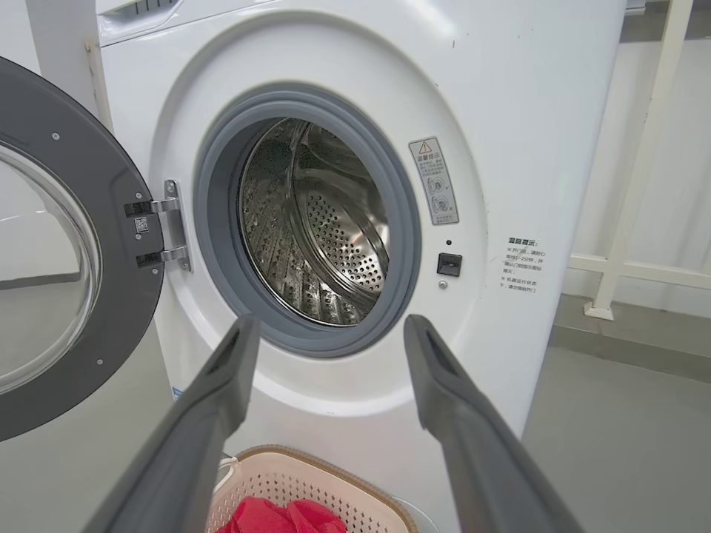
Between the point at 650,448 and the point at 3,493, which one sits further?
the point at 650,448

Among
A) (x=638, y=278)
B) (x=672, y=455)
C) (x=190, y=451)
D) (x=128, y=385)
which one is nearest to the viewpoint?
(x=190, y=451)

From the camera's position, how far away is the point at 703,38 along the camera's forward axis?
3.218 ft

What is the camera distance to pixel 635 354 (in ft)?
3.477

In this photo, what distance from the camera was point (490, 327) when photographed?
14.28 inches

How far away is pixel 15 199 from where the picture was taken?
37.8 cm

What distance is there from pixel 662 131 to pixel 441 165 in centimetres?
97.5

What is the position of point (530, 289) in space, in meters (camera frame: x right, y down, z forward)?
(0.155, 0.021, 0.338)

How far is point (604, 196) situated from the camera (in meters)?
1.153

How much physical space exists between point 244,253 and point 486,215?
0.414 metres

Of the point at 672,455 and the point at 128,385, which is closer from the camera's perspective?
the point at 672,455

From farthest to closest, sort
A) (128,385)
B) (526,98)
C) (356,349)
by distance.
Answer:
(128,385) > (356,349) > (526,98)

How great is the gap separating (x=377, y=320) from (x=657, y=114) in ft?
3.356

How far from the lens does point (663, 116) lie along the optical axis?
98.8 cm

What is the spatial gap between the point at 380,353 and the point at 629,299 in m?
1.175

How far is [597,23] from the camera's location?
0.271 metres

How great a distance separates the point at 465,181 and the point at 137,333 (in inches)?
19.68

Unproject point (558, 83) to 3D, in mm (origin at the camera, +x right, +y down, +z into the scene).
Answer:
(149, -135, 291)

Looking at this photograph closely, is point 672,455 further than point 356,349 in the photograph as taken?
Yes

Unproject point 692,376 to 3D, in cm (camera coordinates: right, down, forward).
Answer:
(90.6, 29.6, 100.9)

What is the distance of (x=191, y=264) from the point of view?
0.570m

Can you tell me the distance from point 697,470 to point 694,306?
64.6cm

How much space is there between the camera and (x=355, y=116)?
385mm
